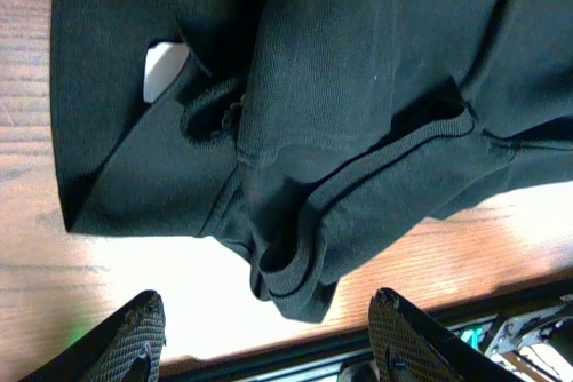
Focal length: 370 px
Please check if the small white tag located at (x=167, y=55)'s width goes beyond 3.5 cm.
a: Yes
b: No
b
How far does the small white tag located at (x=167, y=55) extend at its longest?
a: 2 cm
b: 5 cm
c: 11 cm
a
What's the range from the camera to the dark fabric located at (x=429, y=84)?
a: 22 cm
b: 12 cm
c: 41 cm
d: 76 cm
a
